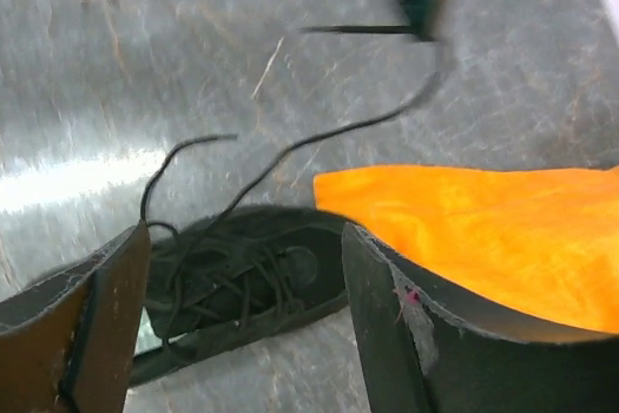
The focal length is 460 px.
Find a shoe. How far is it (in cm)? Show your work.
Pixel: (259, 277)
Edges: (208, 218), (252, 342)
Span in the image = sqrt((252 - 208)^2 + (342 - 218)^2) = 132 px
Actual span: about 9.3 cm
Distance = focal length * actual span / span in the image = 460 * 9.3 / 132 = 32.4 cm
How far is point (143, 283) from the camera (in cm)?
13.8
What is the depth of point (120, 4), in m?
0.423
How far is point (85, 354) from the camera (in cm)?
9.1
